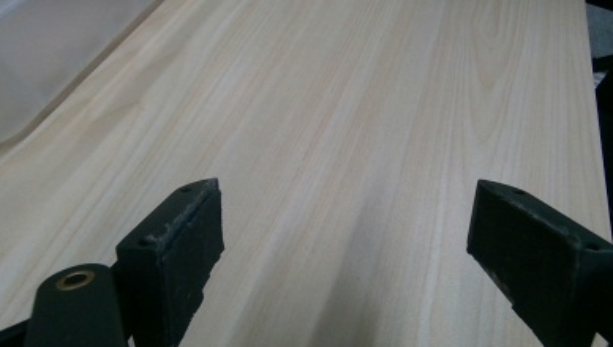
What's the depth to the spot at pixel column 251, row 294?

The spot at pixel column 251, row 294 sits about 12.9 centimetres away.

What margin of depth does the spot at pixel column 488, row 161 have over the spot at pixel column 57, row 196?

Looks like 3.3 centimetres.

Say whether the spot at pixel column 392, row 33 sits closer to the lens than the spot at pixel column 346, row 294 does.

no

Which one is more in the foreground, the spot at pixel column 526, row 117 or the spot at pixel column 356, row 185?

Pretty sure it's the spot at pixel column 356, row 185.

